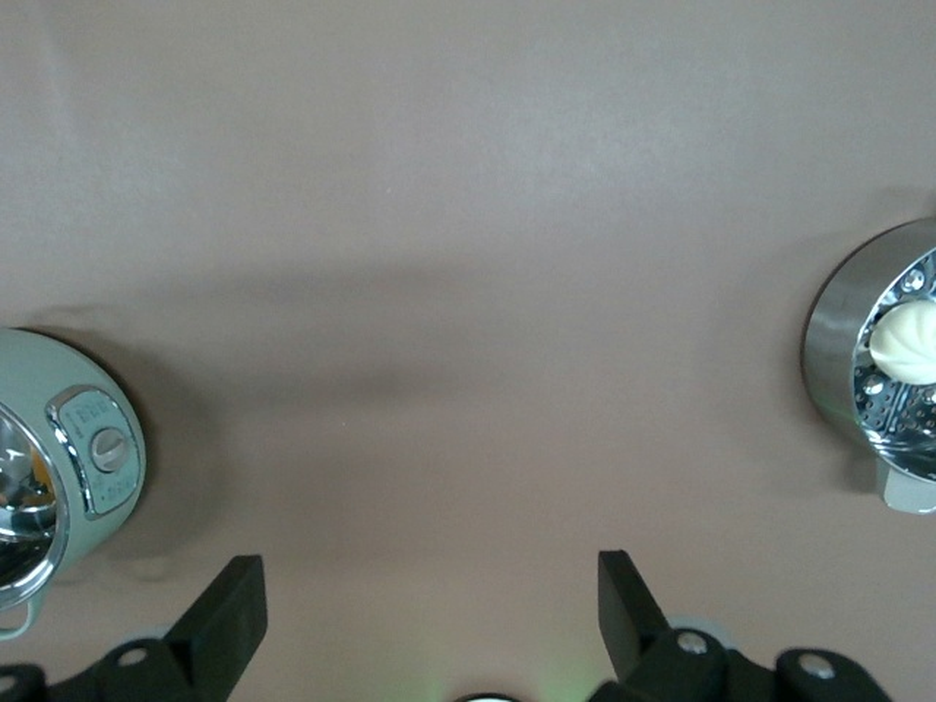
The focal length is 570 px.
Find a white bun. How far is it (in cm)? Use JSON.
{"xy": [907, 341], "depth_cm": 51.7}
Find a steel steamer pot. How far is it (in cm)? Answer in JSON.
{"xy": [837, 353], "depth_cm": 50.6}
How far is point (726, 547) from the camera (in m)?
0.618
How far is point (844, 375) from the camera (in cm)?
49.8
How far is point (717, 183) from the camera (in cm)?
51.8
